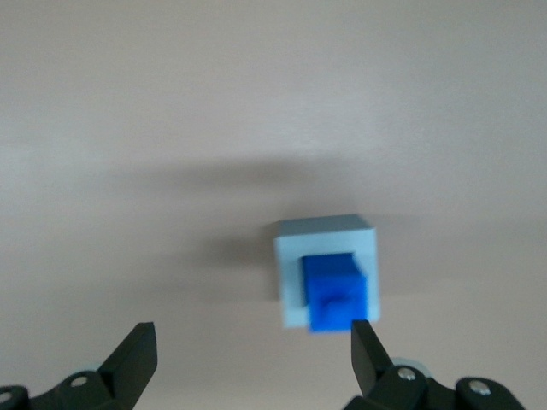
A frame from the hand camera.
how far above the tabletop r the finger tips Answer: 23.7 cm
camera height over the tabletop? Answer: 38.3 cm
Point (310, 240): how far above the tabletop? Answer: 8.1 cm
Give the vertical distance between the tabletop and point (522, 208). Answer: 0.0 cm
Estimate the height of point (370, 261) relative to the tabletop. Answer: 7.9 cm
